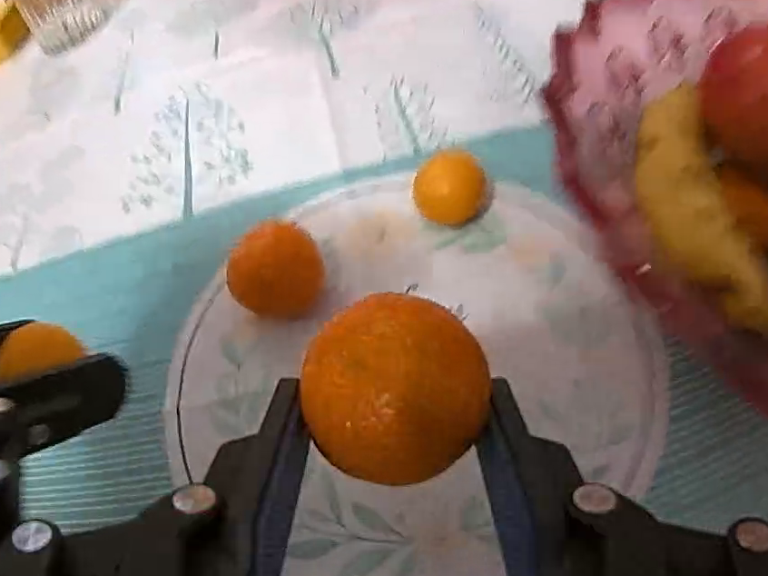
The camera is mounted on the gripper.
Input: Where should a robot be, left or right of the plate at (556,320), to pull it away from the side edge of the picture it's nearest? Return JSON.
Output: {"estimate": "left"}
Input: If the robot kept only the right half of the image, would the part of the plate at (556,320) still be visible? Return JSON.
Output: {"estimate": "yes"}
